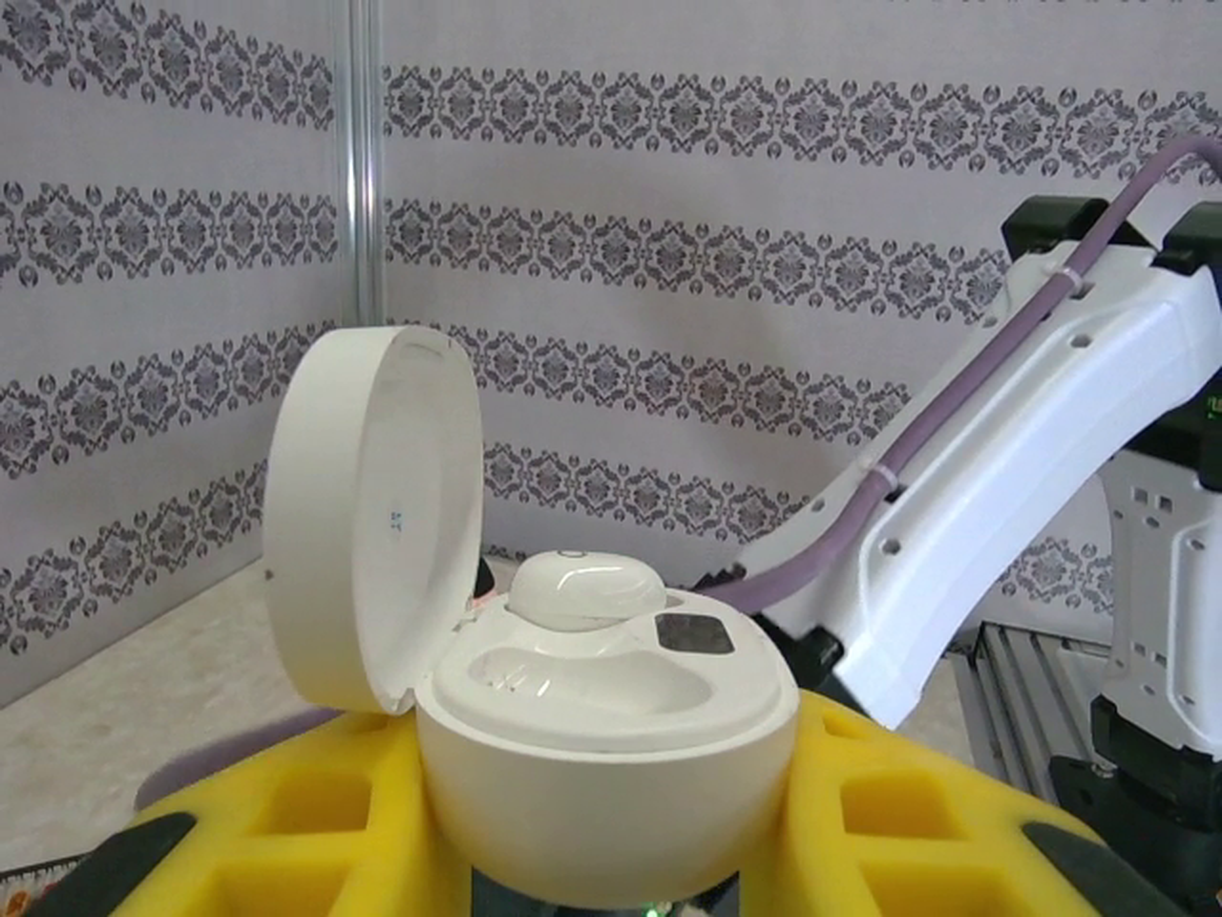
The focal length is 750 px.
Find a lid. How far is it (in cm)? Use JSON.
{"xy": [392, 530], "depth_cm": 8.2}
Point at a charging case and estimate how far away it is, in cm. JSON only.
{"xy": [604, 755], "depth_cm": 6.2}
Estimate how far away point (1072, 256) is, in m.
0.261
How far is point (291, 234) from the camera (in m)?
0.771
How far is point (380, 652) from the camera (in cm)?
7.2
